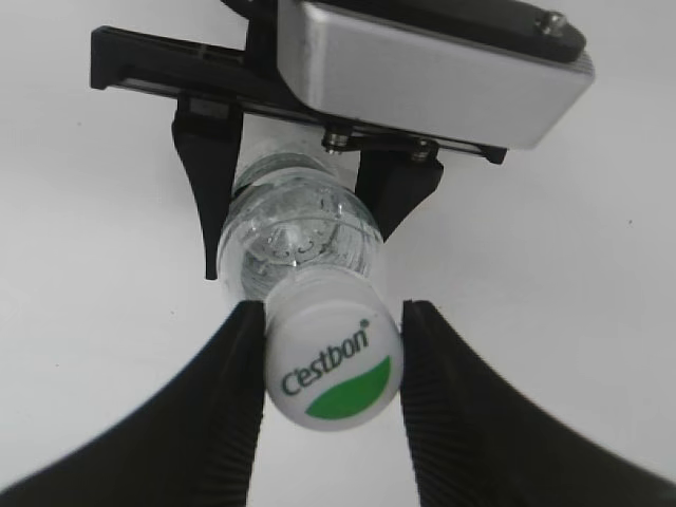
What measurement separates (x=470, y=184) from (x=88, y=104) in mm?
205

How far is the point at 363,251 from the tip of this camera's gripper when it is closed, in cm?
5.3

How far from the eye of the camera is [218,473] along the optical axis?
77 millimetres

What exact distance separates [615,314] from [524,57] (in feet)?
0.886

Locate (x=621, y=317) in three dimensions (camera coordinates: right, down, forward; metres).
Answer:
(0.180, 0.054, 0.334)

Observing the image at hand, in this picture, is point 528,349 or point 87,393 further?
point 528,349

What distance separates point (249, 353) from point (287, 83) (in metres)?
0.064

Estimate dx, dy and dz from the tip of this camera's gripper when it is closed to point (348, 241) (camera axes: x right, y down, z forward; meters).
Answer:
(0.004, -0.023, 0.046)

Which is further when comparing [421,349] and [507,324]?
[507,324]

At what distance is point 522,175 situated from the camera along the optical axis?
301 mm

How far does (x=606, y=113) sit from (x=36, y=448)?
37.5 cm

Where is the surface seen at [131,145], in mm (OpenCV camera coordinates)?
(-105, -45, 263)

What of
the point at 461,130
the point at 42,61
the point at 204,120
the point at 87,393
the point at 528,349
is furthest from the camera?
the point at 528,349

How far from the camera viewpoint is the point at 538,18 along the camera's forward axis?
0.123m

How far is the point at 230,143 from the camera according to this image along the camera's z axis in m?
0.180

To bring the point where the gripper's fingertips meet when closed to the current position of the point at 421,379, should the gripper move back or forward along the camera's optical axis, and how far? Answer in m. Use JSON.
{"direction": "back", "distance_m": 0.022}

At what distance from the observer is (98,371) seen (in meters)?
0.287

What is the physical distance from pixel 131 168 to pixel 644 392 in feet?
1.152

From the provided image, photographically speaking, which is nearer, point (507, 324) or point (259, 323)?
point (259, 323)

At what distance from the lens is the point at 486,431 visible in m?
0.071

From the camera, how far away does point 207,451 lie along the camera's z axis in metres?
0.072

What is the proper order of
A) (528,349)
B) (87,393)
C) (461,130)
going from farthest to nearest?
(528,349)
(87,393)
(461,130)

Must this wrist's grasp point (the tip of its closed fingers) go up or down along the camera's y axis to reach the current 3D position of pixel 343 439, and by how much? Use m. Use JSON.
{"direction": "down", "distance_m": 0.103}

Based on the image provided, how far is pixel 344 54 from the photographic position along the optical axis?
11.0 centimetres

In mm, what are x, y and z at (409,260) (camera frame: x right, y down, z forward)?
(40, 16, 302)

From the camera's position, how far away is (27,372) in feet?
0.922
